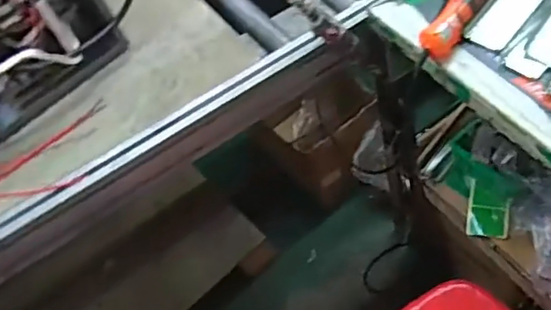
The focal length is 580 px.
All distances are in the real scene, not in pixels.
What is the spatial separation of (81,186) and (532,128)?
2.097 ft

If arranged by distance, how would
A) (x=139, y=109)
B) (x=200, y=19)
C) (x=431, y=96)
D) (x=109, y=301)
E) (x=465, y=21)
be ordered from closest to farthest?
(x=465, y=21), (x=139, y=109), (x=200, y=19), (x=431, y=96), (x=109, y=301)

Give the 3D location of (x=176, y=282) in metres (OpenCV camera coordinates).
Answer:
(-0.226, 0.307, 1.478)

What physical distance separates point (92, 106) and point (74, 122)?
37mm

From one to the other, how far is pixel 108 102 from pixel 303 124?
81.2 cm

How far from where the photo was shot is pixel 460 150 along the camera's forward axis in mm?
1155

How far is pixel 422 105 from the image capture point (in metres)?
1.185

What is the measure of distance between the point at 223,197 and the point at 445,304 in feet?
2.502

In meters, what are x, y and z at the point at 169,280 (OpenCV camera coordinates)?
(-0.242, 0.299, 1.471)

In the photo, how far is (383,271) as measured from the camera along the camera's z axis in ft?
4.890

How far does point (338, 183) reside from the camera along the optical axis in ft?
4.978

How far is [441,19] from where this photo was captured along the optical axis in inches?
33.98

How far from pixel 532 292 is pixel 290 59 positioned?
2.000 ft

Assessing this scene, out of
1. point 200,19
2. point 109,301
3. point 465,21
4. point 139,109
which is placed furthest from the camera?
point 109,301

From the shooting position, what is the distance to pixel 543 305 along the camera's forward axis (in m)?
0.990

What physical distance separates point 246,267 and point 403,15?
0.826 meters

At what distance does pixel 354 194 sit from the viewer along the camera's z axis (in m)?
1.533

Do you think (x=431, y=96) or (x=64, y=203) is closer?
(x=64, y=203)

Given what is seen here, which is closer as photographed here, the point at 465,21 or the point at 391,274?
the point at 465,21

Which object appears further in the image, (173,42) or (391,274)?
(391,274)

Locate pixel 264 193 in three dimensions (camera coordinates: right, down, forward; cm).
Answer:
(-2.0, 9.9, 150.9)

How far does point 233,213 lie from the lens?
1508 mm

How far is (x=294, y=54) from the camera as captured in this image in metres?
0.959
